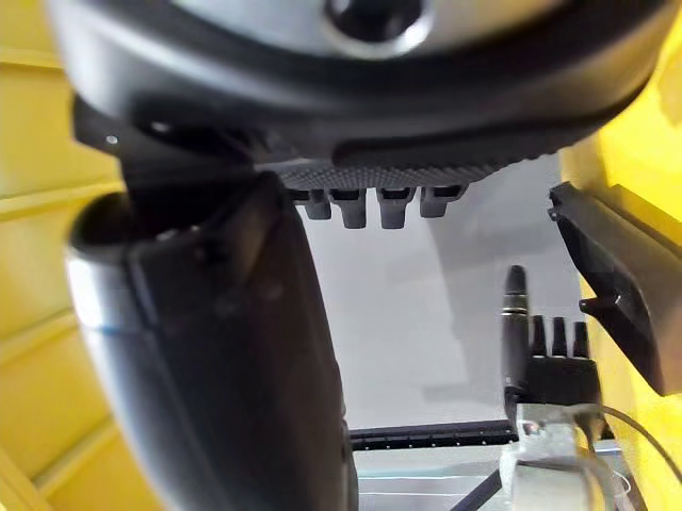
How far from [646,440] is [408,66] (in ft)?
1.098

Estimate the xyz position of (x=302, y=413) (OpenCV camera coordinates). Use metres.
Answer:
(-0.009, 0.029, 0.063)

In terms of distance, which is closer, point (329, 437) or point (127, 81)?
point (127, 81)

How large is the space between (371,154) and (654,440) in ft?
1.041

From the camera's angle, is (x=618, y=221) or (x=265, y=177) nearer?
(x=265, y=177)

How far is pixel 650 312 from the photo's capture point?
0.196 meters

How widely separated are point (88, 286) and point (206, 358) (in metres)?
0.017

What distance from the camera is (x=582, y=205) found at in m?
0.274

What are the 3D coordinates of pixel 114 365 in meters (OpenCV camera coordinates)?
(-0.030, 0.013, 0.042)

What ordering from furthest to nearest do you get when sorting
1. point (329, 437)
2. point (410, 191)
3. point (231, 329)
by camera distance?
point (410, 191), point (329, 437), point (231, 329)

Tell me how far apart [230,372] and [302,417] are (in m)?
0.024

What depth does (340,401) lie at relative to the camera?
0.292 ft

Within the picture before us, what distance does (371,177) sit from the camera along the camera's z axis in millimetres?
72

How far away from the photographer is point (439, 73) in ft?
0.158

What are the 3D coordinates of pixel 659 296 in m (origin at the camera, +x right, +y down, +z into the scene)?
(0.189, 0.018, 0.193)

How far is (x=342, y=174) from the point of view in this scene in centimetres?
7.0

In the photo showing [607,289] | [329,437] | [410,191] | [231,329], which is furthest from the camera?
[607,289]

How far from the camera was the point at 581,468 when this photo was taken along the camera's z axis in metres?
0.259

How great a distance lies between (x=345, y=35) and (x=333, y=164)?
0.071ft

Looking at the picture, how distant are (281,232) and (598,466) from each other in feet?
1.118

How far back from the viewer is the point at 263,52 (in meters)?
0.046

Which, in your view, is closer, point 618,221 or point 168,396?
point 168,396

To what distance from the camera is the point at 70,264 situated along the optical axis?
4.0cm
